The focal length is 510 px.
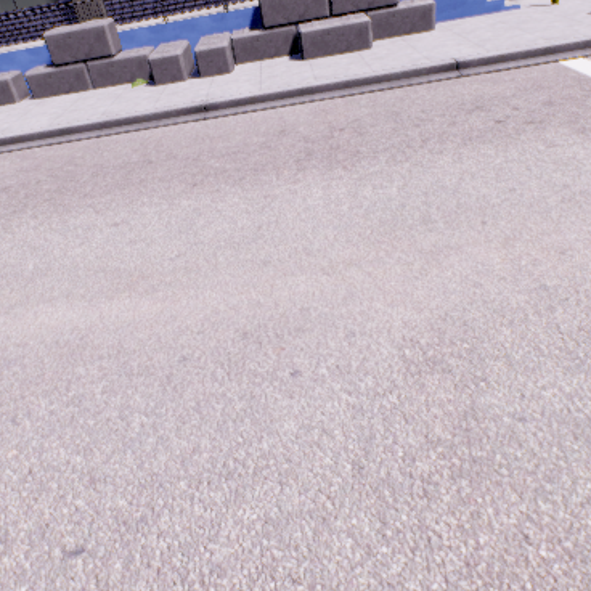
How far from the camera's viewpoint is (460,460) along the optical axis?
13.3 feet

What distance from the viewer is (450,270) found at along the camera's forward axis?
19.3 ft

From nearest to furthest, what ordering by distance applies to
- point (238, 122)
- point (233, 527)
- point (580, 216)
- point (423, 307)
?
point (233, 527) < point (423, 307) < point (580, 216) < point (238, 122)

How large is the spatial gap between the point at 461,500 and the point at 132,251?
524cm

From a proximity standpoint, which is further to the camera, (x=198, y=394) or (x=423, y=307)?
(x=423, y=307)

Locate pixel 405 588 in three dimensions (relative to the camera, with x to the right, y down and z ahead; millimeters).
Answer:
(654, 1766, 3410)

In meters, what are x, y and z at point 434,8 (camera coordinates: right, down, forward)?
(3.99, -8.33, 14.41)

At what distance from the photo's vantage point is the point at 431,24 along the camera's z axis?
48.0 ft

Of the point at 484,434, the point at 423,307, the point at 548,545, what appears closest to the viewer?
the point at 548,545

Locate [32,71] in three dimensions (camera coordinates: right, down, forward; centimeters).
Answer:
(-813, -694, 1468)

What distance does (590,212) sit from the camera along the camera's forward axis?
6464 mm

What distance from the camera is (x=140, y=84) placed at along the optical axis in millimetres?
14624

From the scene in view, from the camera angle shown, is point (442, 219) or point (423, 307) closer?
point (423, 307)

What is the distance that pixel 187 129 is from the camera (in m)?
11.4

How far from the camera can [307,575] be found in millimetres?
3520

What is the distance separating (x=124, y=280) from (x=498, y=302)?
4446 millimetres

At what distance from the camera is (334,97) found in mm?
11606

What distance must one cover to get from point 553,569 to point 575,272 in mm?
3205

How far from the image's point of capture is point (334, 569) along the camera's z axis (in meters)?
3.54

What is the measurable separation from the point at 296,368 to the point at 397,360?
3.07ft

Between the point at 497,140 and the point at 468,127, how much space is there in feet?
2.59

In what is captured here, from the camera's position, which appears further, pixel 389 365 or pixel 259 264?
pixel 259 264

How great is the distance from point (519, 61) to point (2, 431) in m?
12.4
